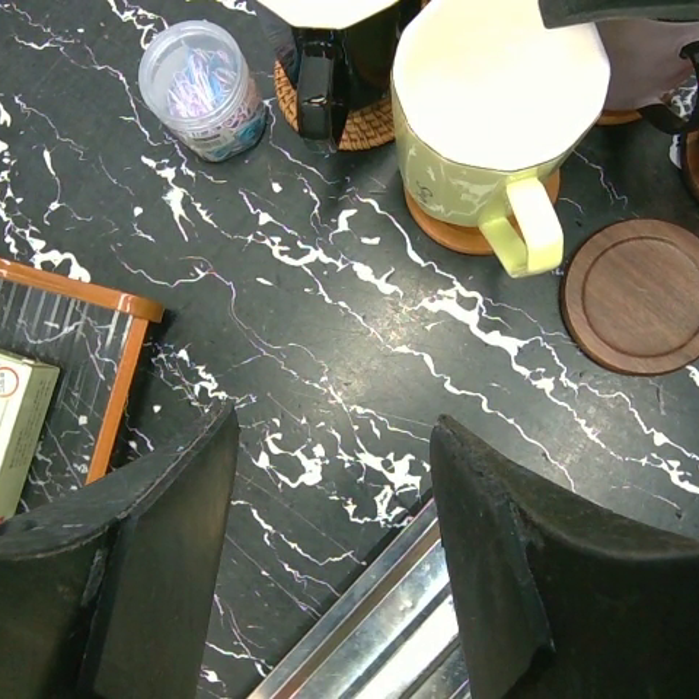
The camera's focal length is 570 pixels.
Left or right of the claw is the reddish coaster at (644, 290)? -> right
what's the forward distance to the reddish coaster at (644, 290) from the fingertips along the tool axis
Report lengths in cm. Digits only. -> 15.3
